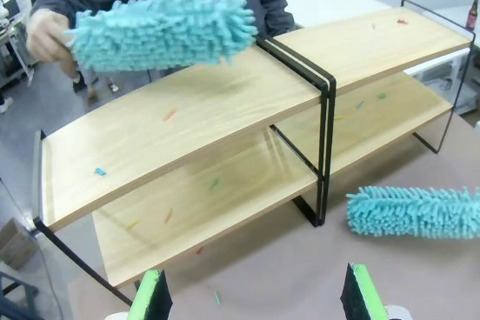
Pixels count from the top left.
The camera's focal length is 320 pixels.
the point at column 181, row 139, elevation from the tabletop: 33.7 cm.
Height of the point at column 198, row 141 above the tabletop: 33.7 cm.
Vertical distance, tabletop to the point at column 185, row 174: 15.5 cm.
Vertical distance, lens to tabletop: 59.6 cm.
